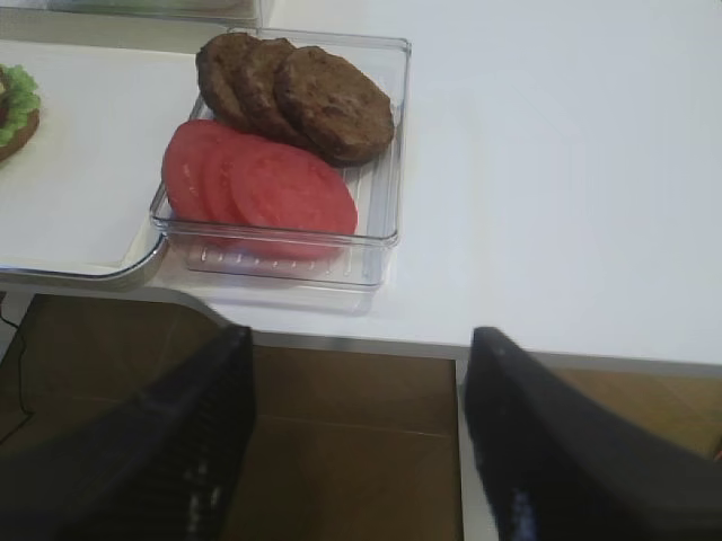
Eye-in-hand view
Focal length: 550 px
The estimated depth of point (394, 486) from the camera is 100cm.
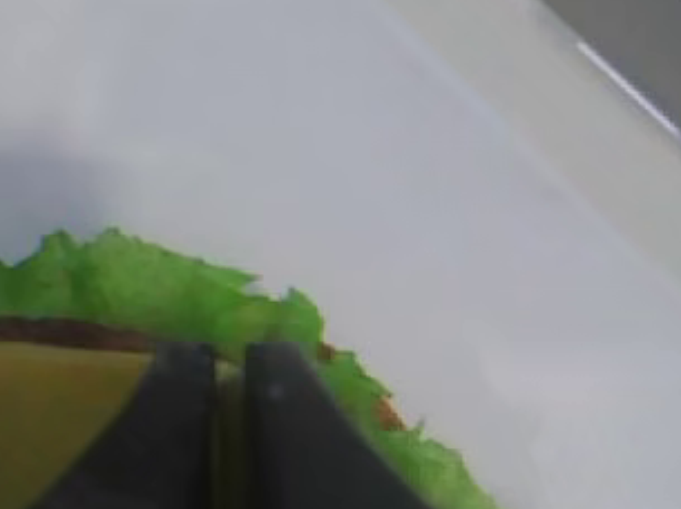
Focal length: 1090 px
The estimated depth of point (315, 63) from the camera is 19cm.
